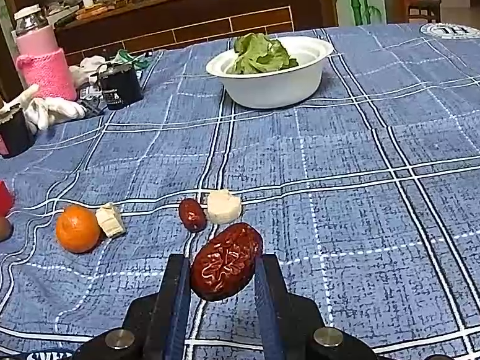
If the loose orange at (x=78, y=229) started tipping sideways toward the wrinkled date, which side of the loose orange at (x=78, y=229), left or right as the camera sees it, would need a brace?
right
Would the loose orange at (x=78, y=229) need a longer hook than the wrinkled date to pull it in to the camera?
yes
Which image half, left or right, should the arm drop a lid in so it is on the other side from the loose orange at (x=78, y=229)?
right
